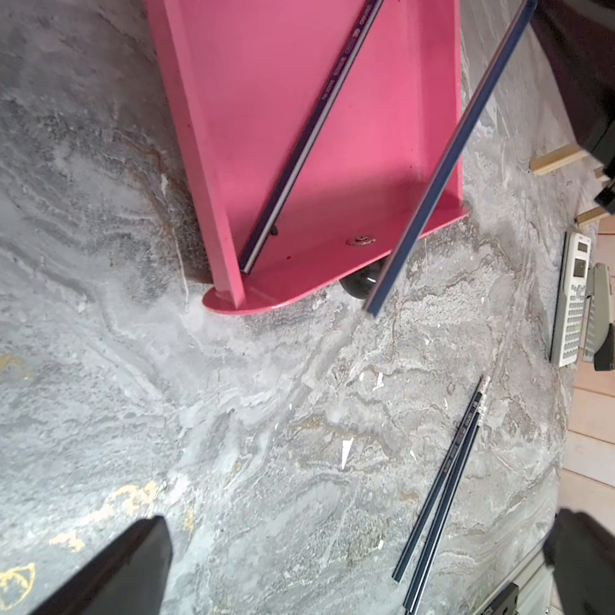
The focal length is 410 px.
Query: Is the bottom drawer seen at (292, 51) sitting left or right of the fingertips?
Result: Left.
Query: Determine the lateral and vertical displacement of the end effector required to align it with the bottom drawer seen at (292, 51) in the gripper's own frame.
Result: Left by 31 millimetres / up by 98 millimetres.
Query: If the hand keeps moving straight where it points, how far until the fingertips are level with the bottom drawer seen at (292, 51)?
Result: Approx. 154 millimetres.
